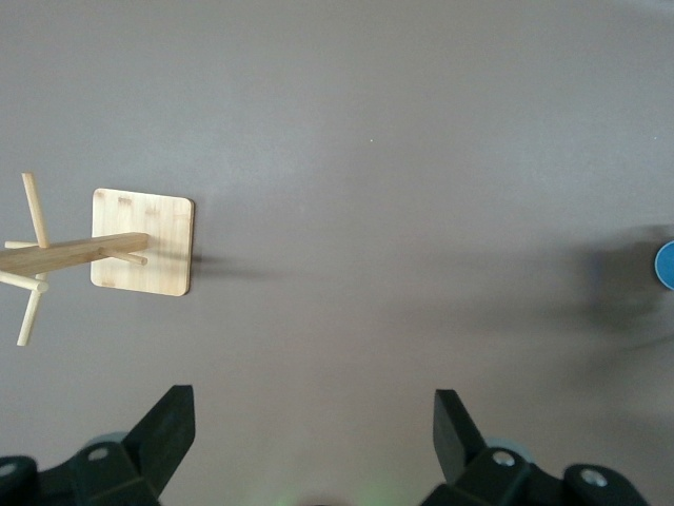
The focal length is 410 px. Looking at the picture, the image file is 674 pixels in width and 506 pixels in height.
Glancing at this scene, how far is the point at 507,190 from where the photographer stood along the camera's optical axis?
62.9 cm

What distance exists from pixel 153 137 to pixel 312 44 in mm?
286

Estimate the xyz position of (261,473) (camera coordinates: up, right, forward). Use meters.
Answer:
(-0.374, -0.136, 0.701)

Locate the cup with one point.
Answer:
[666,263]

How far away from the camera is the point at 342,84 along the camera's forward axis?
2.029ft

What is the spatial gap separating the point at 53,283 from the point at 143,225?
192 millimetres

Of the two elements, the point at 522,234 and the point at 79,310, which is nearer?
the point at 522,234

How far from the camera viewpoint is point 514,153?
62.2cm

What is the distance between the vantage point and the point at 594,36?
0.598 meters

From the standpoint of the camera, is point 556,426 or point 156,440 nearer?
point 156,440

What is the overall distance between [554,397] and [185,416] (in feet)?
2.236

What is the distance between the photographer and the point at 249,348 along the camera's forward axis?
0.675m

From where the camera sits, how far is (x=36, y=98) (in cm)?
63.7

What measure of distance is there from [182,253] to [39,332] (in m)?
0.292

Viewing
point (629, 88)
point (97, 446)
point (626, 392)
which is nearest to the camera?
point (97, 446)

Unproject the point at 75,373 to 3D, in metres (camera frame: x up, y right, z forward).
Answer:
(-0.198, -0.453, 0.691)

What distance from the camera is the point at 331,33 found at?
0.610m

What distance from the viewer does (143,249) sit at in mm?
647
